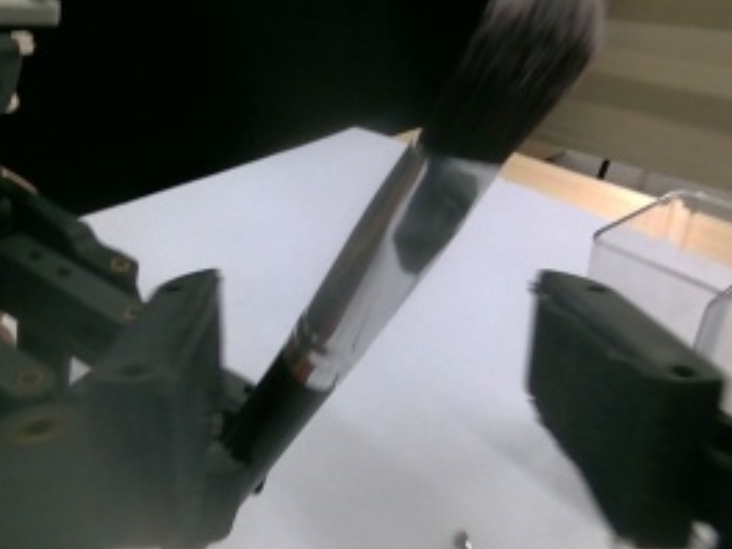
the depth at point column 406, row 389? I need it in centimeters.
29.6 cm.
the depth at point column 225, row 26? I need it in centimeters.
79.1 cm.
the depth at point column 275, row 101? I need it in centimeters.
89.7 cm.
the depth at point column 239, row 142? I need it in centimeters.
87.9 cm.
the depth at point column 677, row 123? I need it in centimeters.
142.6 cm.
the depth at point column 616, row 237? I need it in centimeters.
22.1 cm.
